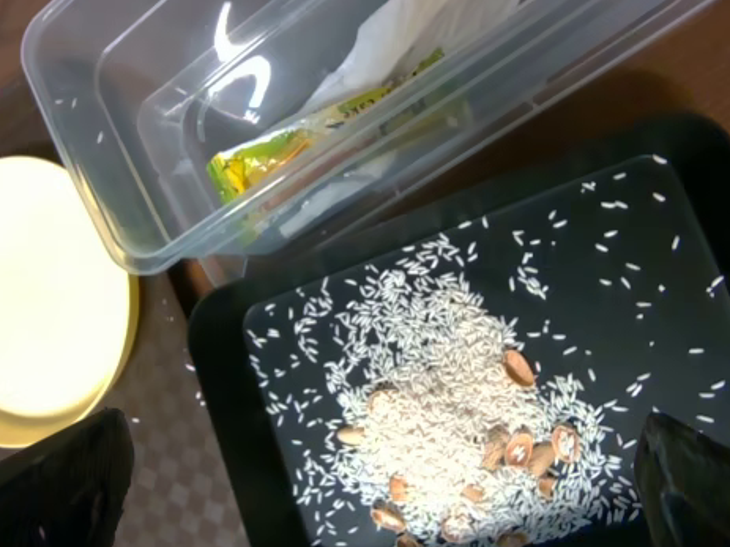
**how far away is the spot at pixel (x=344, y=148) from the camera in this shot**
I'd estimate 18.6 cm.

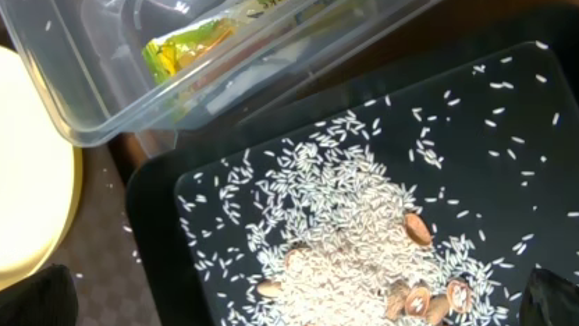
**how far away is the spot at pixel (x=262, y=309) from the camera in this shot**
I'd estimate 28.9 cm.

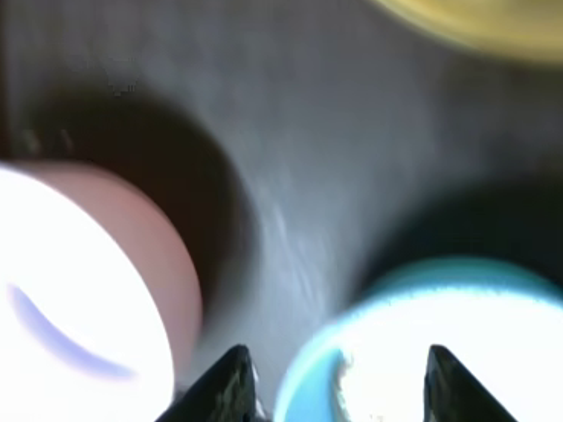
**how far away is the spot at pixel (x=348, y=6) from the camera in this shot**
I'd estimate 15.7 cm.

